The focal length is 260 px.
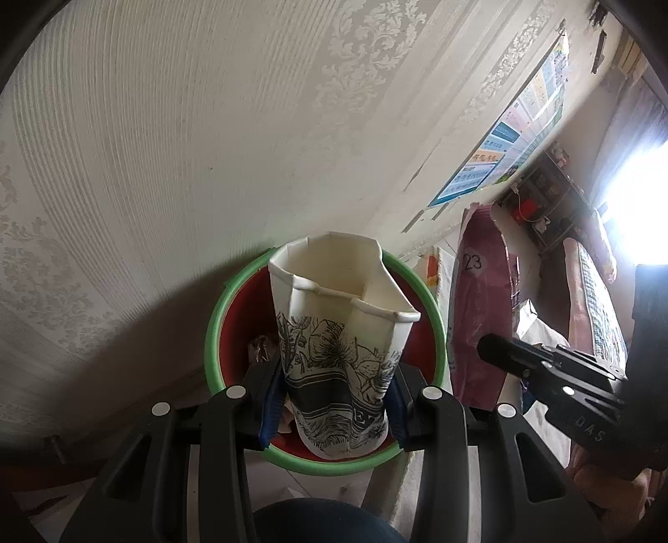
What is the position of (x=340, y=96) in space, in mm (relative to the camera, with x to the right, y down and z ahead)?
(4, -138, 156)

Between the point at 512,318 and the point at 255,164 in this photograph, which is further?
the point at 255,164

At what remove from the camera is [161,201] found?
137 mm

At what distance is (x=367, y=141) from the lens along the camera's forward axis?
0.745ft

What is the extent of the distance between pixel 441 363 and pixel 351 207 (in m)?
0.227

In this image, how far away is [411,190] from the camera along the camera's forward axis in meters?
0.424

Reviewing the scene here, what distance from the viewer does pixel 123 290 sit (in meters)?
0.169

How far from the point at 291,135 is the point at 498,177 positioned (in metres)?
1.142

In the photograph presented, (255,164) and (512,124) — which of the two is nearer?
(255,164)

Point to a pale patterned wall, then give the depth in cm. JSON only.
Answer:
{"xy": [209, 146], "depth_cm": 13.0}

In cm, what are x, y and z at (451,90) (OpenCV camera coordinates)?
(13.7, -22.1, 21.3)

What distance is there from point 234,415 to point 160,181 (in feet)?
0.464

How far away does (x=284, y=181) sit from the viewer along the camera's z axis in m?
0.207

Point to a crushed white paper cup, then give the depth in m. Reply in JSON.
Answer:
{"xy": [338, 334], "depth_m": 0.082}

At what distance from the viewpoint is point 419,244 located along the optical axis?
0.979 meters

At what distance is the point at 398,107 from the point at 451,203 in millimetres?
607

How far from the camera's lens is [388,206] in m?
0.420

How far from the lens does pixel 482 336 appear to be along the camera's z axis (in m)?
0.140

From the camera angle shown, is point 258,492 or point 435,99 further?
point 258,492

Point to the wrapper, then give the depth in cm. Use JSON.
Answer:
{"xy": [480, 309], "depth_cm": 14.0}
